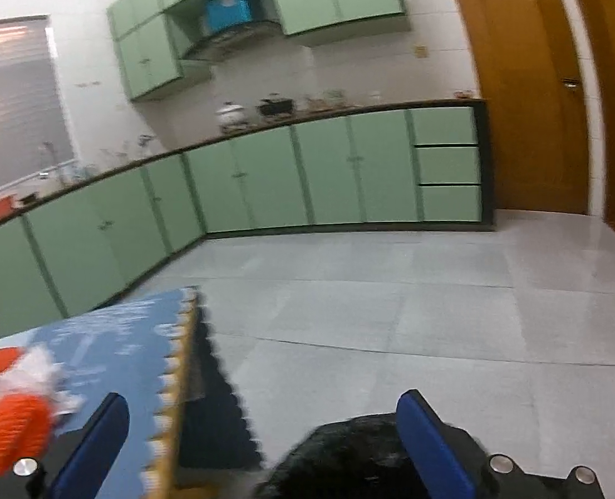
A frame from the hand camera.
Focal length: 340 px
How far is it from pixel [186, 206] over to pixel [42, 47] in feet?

About 6.2 feet apart.

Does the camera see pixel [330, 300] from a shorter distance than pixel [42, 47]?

yes

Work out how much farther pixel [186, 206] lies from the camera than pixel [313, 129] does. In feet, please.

Estimated 1.5 feet.

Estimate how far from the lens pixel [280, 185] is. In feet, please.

I'd estimate 7.6 feet.

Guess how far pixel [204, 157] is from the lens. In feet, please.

Pixel [204, 157] sits about 8.0 feet away.

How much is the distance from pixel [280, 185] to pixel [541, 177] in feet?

Around 6.4 feet, point to point.

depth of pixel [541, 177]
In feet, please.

About 6.8 feet.

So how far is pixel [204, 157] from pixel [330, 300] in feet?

About 5.2 feet apart.

